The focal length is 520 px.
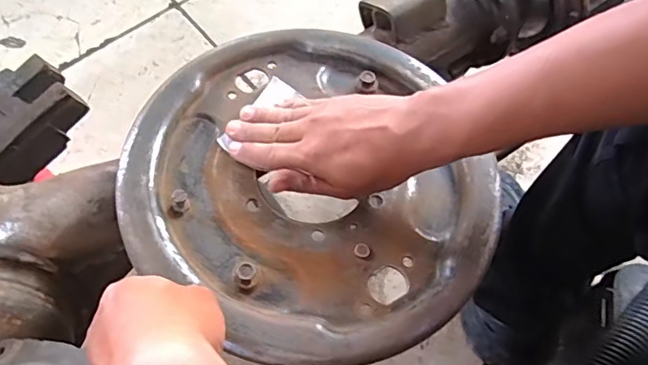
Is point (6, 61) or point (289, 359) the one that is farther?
point (6, 61)

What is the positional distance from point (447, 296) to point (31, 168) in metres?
0.52

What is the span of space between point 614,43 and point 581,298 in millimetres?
364

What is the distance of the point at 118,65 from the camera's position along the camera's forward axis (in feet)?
2.95

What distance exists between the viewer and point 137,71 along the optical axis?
894 millimetres

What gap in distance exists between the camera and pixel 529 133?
35.0 cm

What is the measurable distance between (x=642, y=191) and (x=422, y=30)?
0.25 meters

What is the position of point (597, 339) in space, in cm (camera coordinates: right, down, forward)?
(27.3, 15.7, 52.7)

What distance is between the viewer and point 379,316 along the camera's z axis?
1.227 feet

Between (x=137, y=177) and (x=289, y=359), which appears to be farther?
(x=137, y=177)

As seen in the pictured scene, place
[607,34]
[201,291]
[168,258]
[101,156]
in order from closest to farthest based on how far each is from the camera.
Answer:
1. [201,291]
2. [607,34]
3. [168,258]
4. [101,156]

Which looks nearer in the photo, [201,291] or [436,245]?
[201,291]

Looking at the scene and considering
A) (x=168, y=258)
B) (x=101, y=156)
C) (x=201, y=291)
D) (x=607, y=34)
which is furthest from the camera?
(x=101, y=156)

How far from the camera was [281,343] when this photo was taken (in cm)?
34.9

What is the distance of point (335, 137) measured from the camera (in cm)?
37.4

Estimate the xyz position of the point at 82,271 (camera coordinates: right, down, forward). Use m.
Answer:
(-0.204, 0.075, 0.433)

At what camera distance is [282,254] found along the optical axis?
39.2cm

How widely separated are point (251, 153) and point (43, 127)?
1.127ft

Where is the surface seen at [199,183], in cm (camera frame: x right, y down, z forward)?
(-10.1, 0.1, 41.9)

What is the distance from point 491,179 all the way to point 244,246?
205 mm

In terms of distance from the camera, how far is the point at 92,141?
0.83 meters

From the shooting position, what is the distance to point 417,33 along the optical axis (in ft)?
1.71

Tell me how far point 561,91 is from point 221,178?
0.26 m
